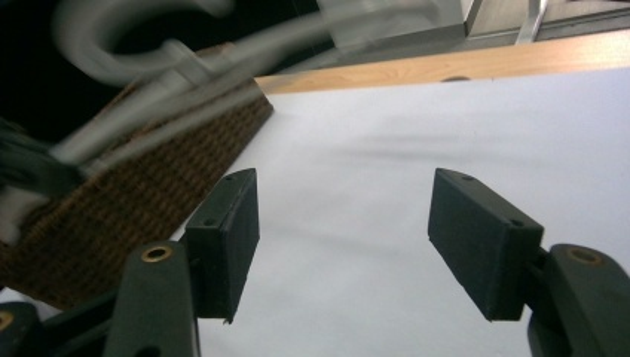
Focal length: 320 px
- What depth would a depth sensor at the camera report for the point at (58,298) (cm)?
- 32.8 centimetres.
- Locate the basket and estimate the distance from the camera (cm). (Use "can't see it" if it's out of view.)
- (141,194), 38.0 centimetres
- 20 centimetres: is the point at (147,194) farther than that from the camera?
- Yes.
